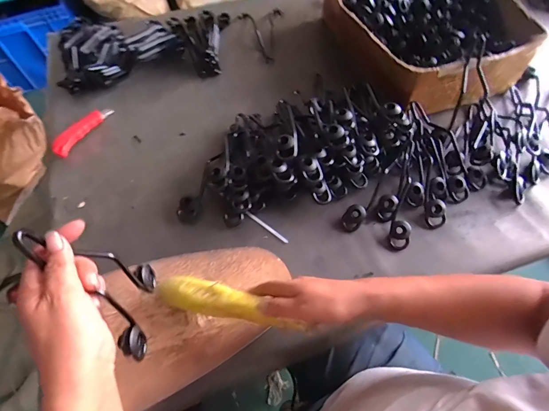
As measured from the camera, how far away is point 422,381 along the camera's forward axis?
40.4 centimetres

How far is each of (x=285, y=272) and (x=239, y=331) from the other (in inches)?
4.62

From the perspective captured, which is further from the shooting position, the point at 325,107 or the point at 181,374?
the point at 325,107

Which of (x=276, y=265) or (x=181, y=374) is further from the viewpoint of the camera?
(x=276, y=265)

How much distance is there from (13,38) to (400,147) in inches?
71.94

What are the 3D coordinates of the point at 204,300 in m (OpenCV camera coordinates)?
(-0.098, 0.134, 0.461)

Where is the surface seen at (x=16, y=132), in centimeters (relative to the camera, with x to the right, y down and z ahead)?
(-87.2, -24.8, 111.0)

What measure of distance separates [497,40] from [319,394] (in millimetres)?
776

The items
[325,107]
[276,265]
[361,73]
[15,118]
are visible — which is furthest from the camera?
[15,118]

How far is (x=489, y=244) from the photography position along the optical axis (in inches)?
23.04

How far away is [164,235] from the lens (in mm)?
588

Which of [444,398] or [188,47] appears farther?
[188,47]

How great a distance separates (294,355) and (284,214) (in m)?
0.24

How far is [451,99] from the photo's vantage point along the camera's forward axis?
26.20 inches

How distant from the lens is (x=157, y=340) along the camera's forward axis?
487mm

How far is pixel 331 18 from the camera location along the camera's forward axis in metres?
0.80

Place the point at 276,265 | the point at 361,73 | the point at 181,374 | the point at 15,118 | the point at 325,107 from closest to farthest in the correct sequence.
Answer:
1. the point at 181,374
2. the point at 276,265
3. the point at 325,107
4. the point at 361,73
5. the point at 15,118

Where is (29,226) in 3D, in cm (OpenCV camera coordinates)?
(-81.1, 7.0, 108.7)

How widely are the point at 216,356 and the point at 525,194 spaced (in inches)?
24.62

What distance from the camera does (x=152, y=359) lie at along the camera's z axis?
471mm

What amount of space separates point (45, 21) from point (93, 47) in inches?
43.78

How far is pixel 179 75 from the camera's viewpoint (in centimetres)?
76.3

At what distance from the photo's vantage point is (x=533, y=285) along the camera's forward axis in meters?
0.39
